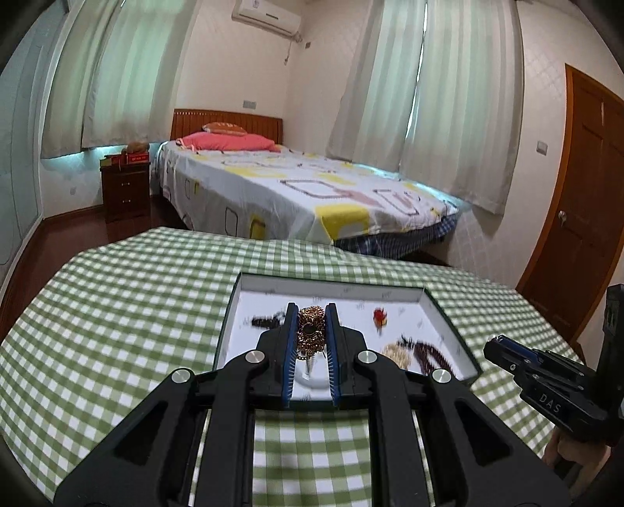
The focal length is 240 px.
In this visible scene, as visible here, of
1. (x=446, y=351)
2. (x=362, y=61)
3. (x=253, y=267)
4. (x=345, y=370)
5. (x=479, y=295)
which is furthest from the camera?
(x=362, y=61)

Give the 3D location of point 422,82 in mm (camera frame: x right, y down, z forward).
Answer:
(876, -1345, 1411)

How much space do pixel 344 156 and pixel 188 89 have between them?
1719 mm

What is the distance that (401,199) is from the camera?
1.176 meters

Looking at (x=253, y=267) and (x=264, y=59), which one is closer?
(x=253, y=267)

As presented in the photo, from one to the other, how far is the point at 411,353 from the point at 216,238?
46.5cm

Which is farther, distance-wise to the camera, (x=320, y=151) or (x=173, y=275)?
(x=320, y=151)

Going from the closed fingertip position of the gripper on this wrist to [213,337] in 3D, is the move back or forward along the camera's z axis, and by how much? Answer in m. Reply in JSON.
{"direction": "forward", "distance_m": 0.144}

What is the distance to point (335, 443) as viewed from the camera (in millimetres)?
179

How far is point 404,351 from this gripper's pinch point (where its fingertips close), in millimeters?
219

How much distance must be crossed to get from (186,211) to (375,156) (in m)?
1.510

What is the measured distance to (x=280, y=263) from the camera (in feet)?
1.528

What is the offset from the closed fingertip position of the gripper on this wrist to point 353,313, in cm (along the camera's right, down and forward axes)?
(6.4, 6.3, 23.9)

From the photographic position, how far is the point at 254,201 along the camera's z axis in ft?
2.457

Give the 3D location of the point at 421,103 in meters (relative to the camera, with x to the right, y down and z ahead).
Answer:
(0.842, -1.150, 1.474)

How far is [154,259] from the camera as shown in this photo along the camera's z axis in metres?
0.391

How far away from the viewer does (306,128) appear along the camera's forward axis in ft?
8.048

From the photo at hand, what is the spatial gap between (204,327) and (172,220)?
5.875 feet

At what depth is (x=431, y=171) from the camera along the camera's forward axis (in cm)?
156.4

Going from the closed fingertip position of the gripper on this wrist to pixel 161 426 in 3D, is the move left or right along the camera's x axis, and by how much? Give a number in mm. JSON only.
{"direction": "left", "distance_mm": 38}

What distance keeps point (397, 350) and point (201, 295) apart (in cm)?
29.8

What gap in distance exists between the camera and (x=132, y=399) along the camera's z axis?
0.525ft

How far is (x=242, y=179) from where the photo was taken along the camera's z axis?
0.798 meters

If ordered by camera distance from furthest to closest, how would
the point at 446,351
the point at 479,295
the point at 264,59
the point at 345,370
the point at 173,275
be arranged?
the point at 264,59
the point at 479,295
the point at 173,275
the point at 446,351
the point at 345,370

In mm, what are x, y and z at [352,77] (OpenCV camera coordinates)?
(367, -1610, 1782)

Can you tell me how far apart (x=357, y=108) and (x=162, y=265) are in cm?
209.0
